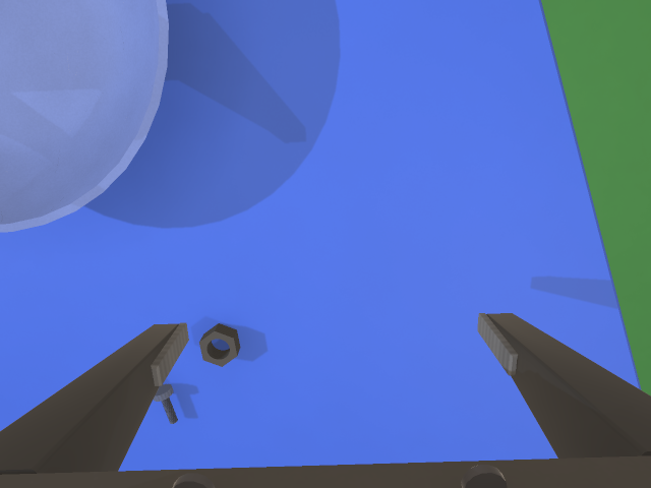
<question>So how far away from us is the surface at (460,81) in this picture? In meters, please. Leave out the unit.</question>
<answer>0.176</answer>
<question>What's the camera depth reading for the bolt at (166,402)? In meters, please. Leave out the unit.</question>
<answer>0.208</answer>
<question>Distance from camera to the nut at (216,353): does it exceed 0.43 metres?</question>
<answer>nope</answer>
<question>Depth estimate for the surface at (293,95), please. In meters, please. Leave out the unit.</question>
<answer>0.177</answer>
